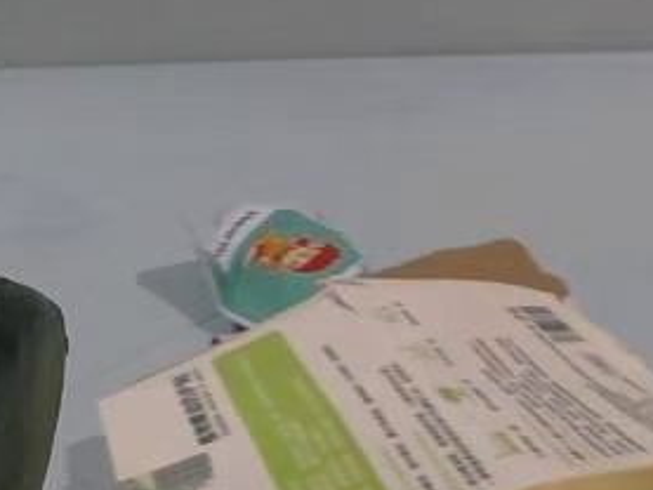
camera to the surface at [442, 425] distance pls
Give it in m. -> It's roughly 0.222 m from the lens.
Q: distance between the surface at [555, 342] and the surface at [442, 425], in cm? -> Roughly 6.9 cm.
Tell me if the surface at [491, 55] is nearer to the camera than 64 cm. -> nope
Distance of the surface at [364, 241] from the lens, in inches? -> Maybe 16.6 in.
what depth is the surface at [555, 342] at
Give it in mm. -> 277 mm or so.
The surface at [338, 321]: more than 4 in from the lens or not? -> yep
